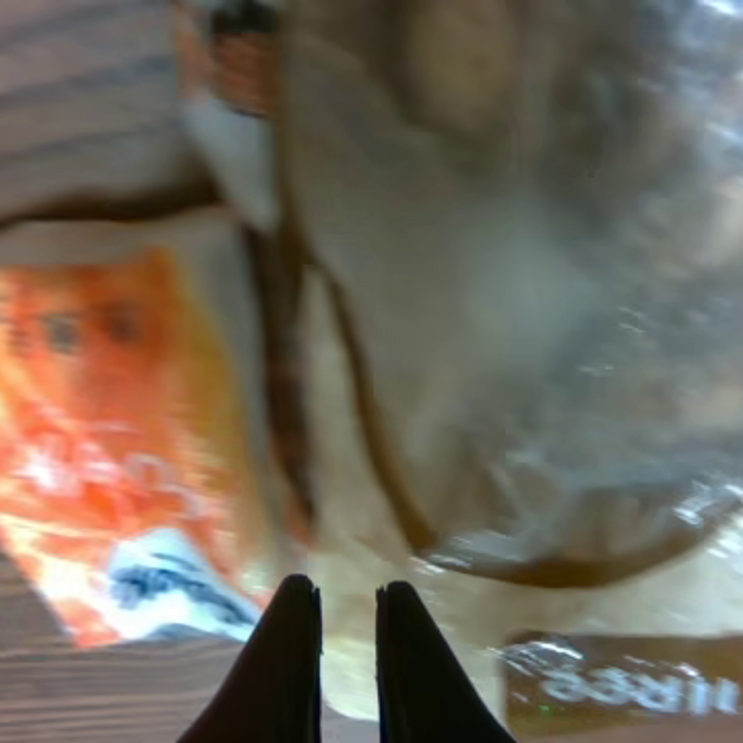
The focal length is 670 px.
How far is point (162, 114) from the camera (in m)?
0.103
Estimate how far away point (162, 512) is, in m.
0.101
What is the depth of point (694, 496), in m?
0.105
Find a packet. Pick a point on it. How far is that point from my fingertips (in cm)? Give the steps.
Where the fingertips would meet: at (366, 614), depth ≈ 9.5 cm
Packet: at (69, 351), depth ≈ 9.0 cm
Forward = object depth - fingertip depth = 9.0 - 9.5 = -0.5 cm
Right of the fingertips ≈ -4.0 cm
Down from the fingertips ≈ -3.7 cm
Straight-line distance = √(forward² + right² + down²) = √((-0.5)² + (-4.0)² + (-3.7)²) = 5.5 cm
